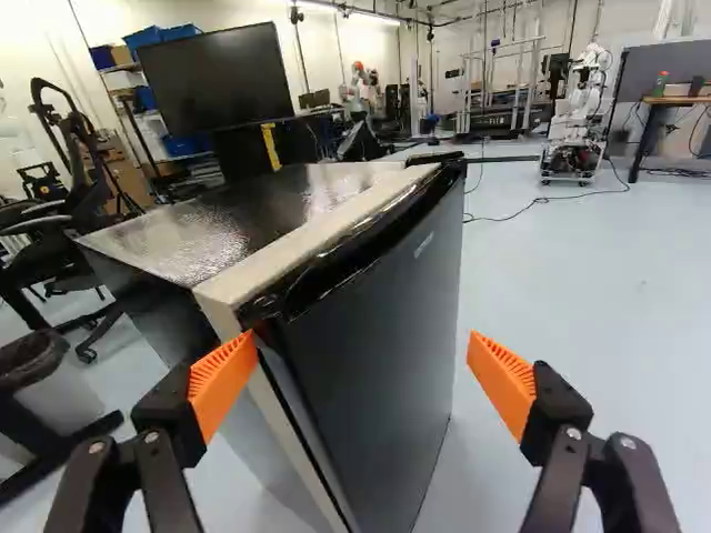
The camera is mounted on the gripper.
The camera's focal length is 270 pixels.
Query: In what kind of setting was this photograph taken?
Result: A robotics laboratory or workshop
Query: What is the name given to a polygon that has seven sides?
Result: A heptagon
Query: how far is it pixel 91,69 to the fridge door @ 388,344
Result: The distance of pixel 91,69 from the fridge door @ 388,344 is about 16.3 feet.
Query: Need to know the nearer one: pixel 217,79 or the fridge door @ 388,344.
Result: Between pixel 217,79 and the fridge door @ 388,344, the one closer to the camera is the fridge door @ 388,344.
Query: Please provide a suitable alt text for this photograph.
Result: An open robotic gripper faces a small dark refrigerator in a laboratory workspace.
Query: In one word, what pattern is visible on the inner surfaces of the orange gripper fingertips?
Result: Ridges
